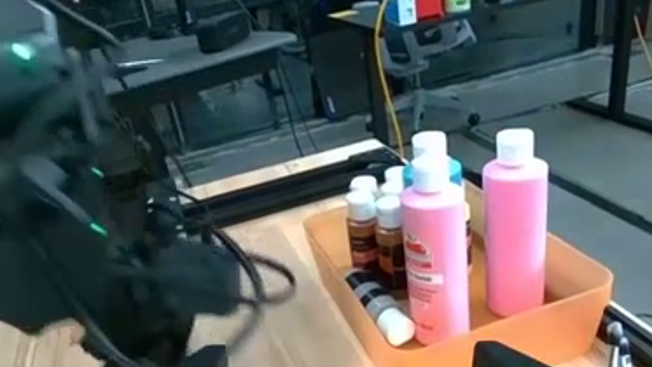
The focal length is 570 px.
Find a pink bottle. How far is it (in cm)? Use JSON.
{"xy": [514, 175], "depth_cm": 43.9}
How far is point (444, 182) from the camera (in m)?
0.426
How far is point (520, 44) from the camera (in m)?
3.950
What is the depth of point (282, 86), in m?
3.771
